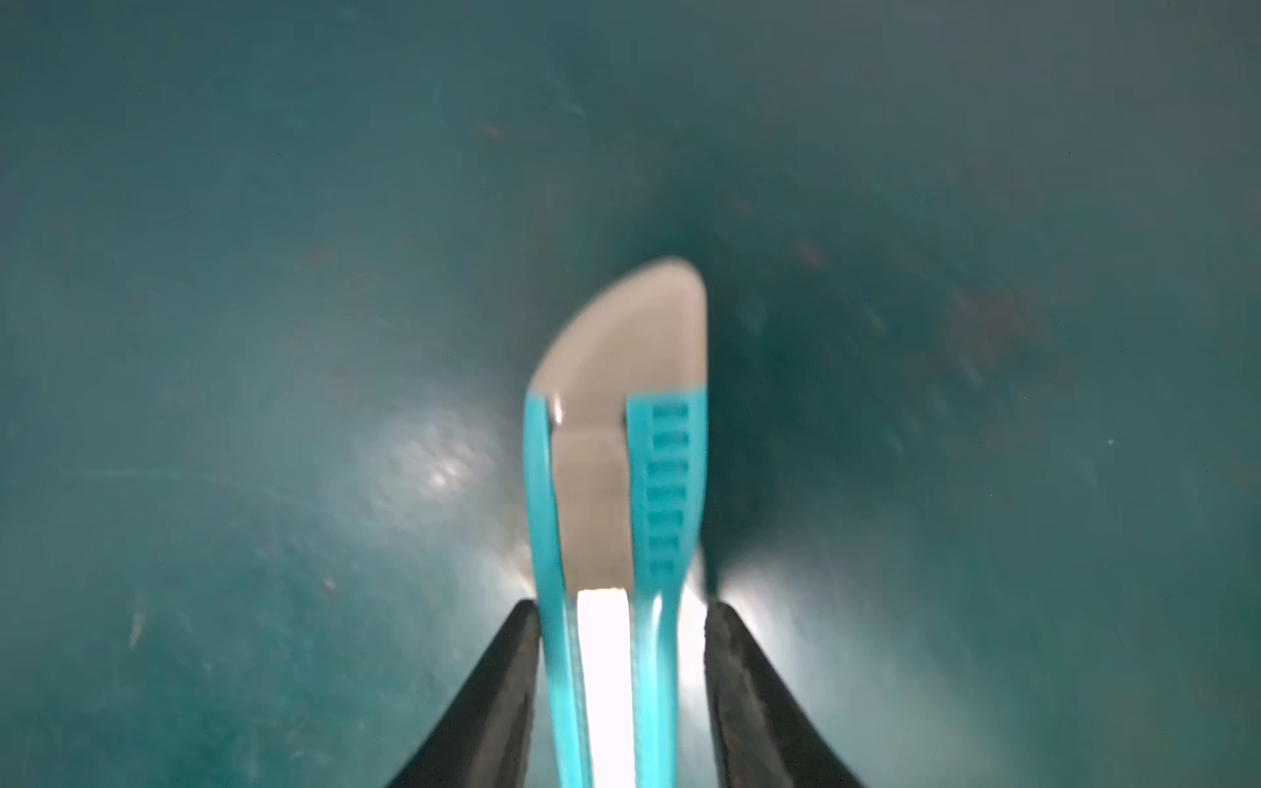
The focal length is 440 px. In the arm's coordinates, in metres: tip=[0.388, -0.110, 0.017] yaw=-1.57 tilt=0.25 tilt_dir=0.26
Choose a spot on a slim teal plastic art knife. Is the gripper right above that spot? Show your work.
Slim teal plastic art knife: pixel (614, 492)
Spot straight below the gripper: (627, 633)
Gap right in the picture ≈ -0.001 m
Gap up in the picture ≈ 0.036 m
Picture right, in the arm's axes = (cos(yaw), sin(yaw)) = (cos(-1.57), sin(-1.57)) = (0.001, -1.000)
Picture up, in the arm's axes = (-sin(yaw), cos(yaw)) = (1.000, 0.001)
Move = gap right · picture right + gap up · picture up = -0.001 · (0.001, -1.000) + 0.036 · (1.000, 0.001) = (0.036, 0.001) m
Target = tip + move = (0.388, -0.110) + (0.036, 0.001) = (0.424, -0.109) m
Length of the move = √(0.036² + 0.001²) = 0.036 m
Lined up (within 0.02 m)? 0.036 ≥ 0.02, so no
